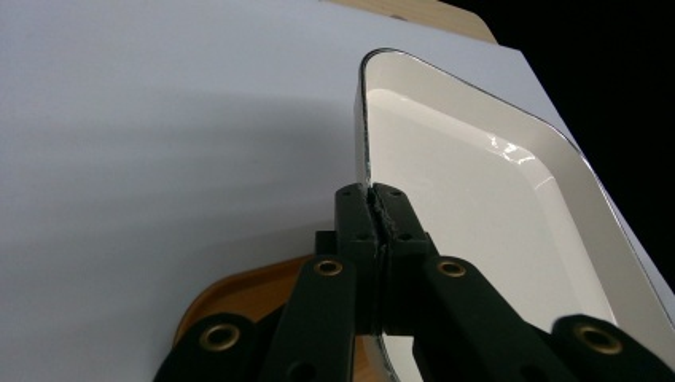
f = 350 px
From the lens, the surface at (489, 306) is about 6.1 centimeters away.
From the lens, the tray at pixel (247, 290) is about 18.0 centimeters away.
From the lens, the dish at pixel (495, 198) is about 20.9 centimeters away.
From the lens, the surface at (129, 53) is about 20.6 centimeters away.
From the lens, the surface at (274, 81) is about 25.6 centimeters away.
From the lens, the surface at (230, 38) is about 25.1 centimeters away.
